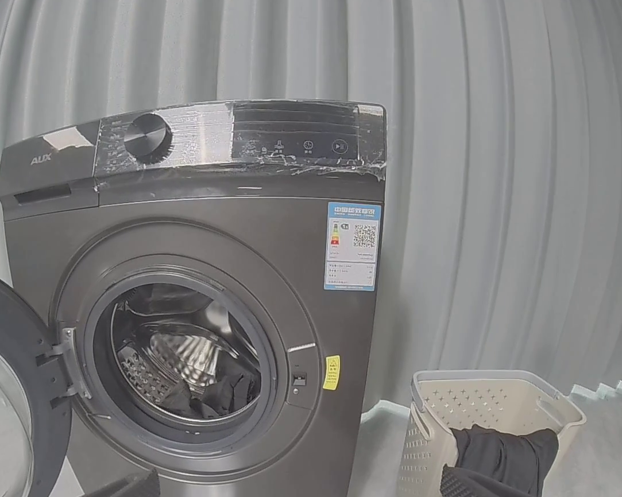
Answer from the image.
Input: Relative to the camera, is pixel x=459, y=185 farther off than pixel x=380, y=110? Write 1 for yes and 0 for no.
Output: 1
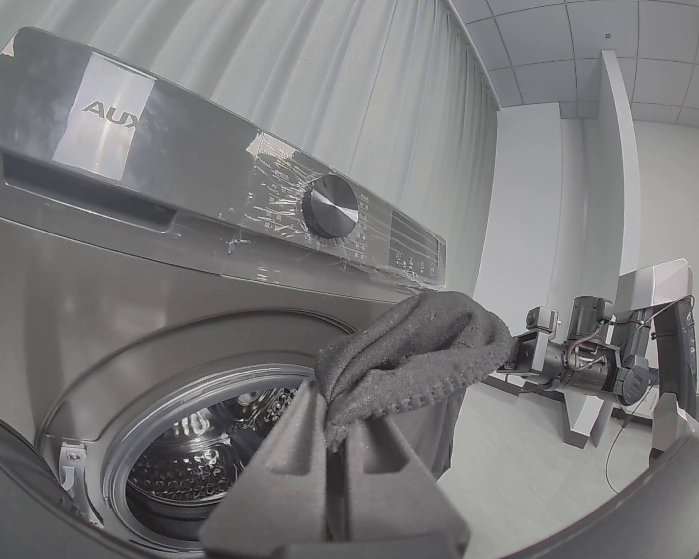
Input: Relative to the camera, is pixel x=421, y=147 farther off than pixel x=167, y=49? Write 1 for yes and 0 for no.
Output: 1
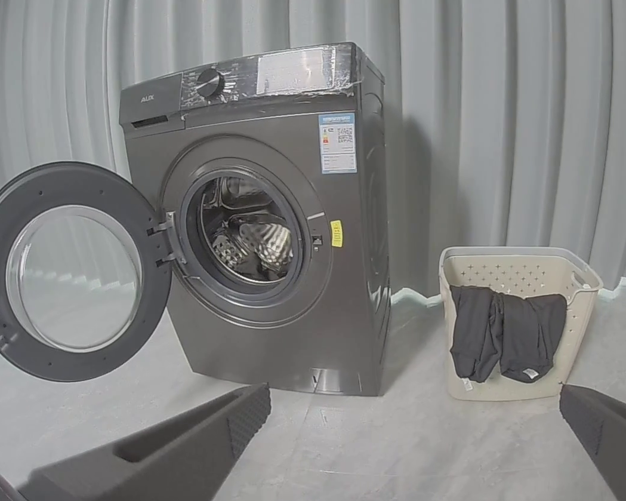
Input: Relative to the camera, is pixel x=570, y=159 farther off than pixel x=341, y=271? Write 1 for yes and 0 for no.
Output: 1
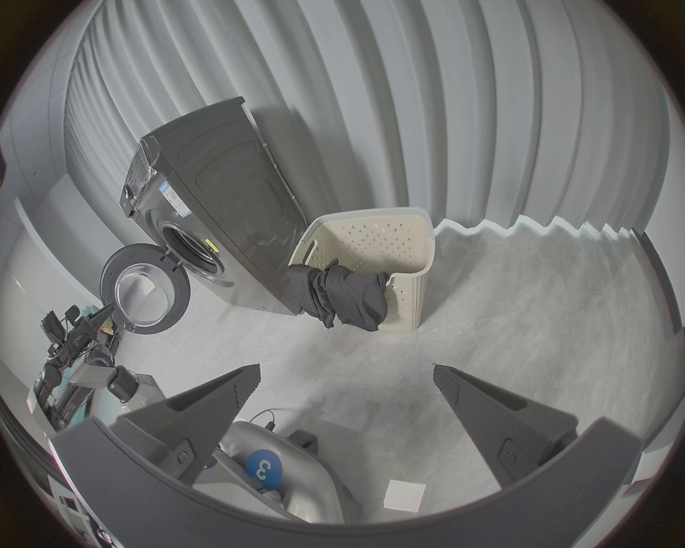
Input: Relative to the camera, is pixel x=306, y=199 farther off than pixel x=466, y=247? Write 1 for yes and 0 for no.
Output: 1
